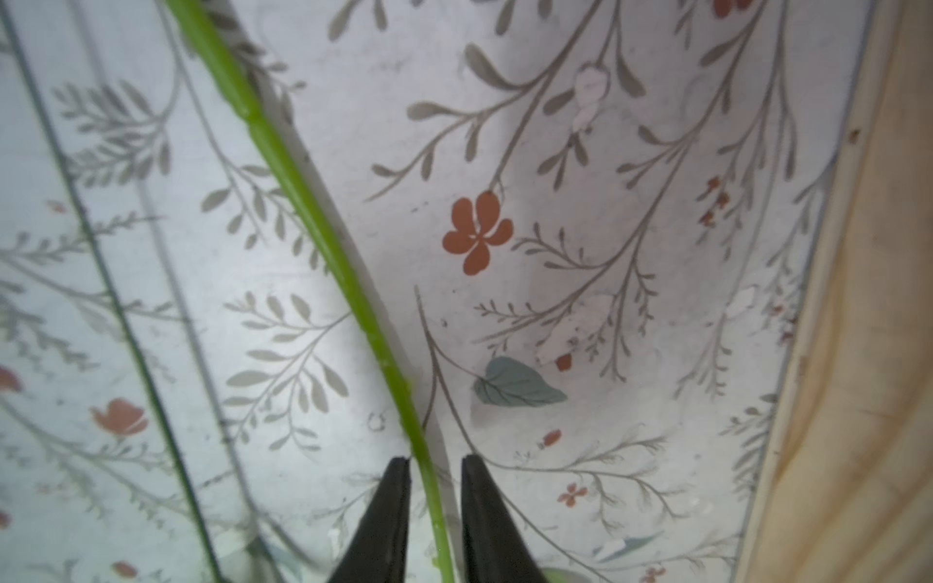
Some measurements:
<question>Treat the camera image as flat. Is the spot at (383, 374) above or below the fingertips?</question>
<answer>In the camera image, the spot at (383, 374) is above the fingertips.</answer>
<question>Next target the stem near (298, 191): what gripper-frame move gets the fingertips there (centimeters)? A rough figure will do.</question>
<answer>The fingertips need to go 3cm to the left, 7cm up and 1cm forward.</answer>
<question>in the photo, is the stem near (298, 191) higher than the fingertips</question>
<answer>Yes.</answer>
